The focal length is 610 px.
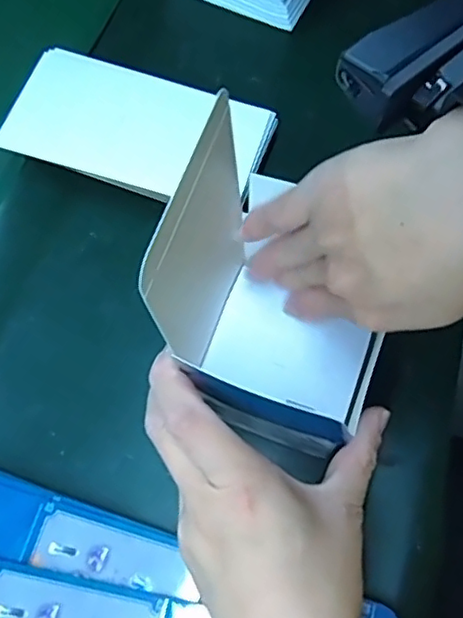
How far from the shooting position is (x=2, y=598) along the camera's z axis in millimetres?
304

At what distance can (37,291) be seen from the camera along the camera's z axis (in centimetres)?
38.0

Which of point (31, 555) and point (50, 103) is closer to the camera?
point (31, 555)

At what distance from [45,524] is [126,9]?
0.353 metres

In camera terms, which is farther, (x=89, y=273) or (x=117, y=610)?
(x=89, y=273)

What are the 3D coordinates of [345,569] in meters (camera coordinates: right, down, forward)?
(0.044, 0.100, 0.240)

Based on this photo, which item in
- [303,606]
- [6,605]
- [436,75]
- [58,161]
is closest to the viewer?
[436,75]

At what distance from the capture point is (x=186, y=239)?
0.291 metres

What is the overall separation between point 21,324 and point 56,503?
110mm

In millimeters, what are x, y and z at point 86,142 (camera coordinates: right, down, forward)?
(-88, -102, 367)

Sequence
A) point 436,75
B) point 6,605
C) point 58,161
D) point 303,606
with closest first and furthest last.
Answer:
point 436,75
point 303,606
point 6,605
point 58,161

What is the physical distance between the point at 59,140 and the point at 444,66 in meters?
0.245

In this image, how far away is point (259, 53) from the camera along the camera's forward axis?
17.18 inches

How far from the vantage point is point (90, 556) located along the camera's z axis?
0.314m

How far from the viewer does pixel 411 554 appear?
0.320 metres

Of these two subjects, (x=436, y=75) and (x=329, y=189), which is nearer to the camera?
(x=436, y=75)

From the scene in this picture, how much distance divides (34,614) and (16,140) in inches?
10.20

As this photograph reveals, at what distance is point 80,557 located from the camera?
1.029 feet

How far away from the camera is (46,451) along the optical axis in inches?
13.71

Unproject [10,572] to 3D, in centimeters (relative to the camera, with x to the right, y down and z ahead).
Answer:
(-10.7, 12.7, 31.0)

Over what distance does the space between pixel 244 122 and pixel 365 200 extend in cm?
18.3

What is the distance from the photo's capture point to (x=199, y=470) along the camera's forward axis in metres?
0.247

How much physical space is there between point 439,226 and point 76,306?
246 millimetres
